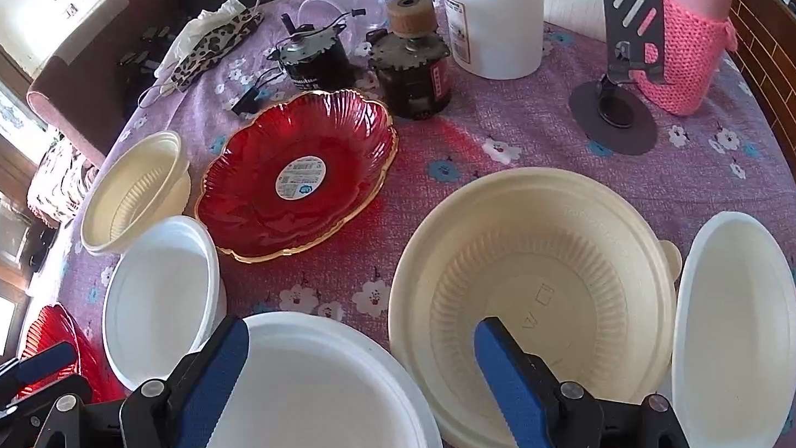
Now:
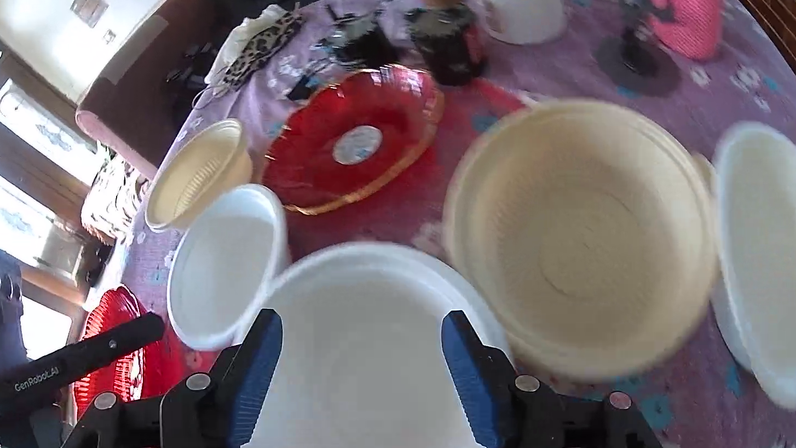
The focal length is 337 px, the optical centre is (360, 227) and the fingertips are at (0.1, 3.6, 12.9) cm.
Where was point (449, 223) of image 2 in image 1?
[392, 286]
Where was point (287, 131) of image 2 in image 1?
[228, 155]
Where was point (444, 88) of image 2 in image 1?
[400, 123]
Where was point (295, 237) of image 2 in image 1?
[231, 279]
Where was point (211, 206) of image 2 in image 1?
[145, 236]
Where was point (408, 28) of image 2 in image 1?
[370, 47]
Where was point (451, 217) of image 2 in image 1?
[395, 281]
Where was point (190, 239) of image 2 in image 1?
[125, 264]
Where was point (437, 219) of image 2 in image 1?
[380, 278]
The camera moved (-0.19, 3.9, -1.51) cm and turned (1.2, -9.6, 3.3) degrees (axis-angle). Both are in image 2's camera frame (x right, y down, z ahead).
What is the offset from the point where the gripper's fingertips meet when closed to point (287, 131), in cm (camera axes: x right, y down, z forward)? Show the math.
In image 1: (228, 155)
Lens distortion: small
Without the rotation = (228, 155) rotated by (-1.2, 9.6, -3.3) degrees = (287, 171)
Parallax in y = 171 - 131 = 40 px
Pixels from centre = 171 - 227 = -56 px
Depth = (focal length · move down - pixels from centre · move ahead) / parallax = (337 · 3.9 - (-56) · (-1.51)) / 40 = (1314.3 - 84.56) / 40 = 1229.74 / 40 = 30.7 cm
Right of the camera ≈ -7.0 cm
Down from the camera ≈ -9.2 cm
Offset = (right, down, depth) - fingertips = (-7.0, -9.2, 30.7) - (0.1, 3.6, 12.9) = (-7.1, -12.8, 17.8) cm
If I closed now, would that point be between the fingertips? no
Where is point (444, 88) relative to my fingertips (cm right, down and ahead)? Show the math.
In image 1: (400, 123)
Lens distortion: too large to triangulate
Depth ≈ 27.0 cm
Right of the camera ≈ 7.3 cm
Down from the camera ≈ -12.2 cm
Offset = (right, down, depth) - fingertips = (7.3, -12.2, 27.0) - (0.1, 3.6, 12.9) = (7.2, -15.8, 14.1) cm
If I closed now, would that point be between the fingertips? no
